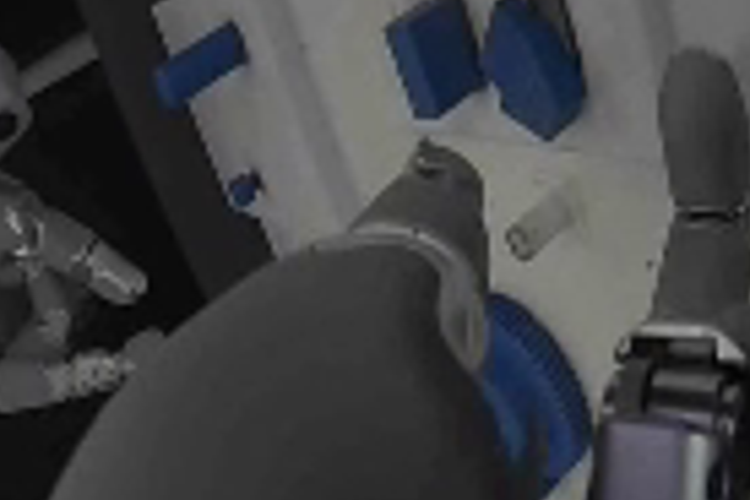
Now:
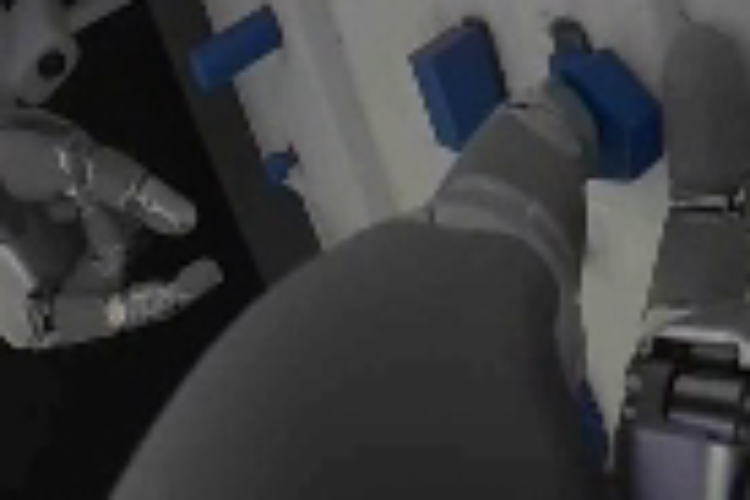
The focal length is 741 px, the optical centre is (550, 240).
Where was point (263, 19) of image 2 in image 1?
[225, 35]
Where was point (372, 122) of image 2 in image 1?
[336, 126]
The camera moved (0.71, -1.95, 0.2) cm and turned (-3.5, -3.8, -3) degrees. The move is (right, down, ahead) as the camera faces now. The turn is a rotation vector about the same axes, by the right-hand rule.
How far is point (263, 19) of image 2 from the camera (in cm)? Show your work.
Match in image 1: (225, 35)
Lens distortion: too large to triangulate
Estimated depth ≈ 28.5 cm
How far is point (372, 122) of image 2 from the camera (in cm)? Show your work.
Match in image 1: (336, 126)
Lens distortion: too large to triangulate
Estimated depth ≈ 28.9 cm
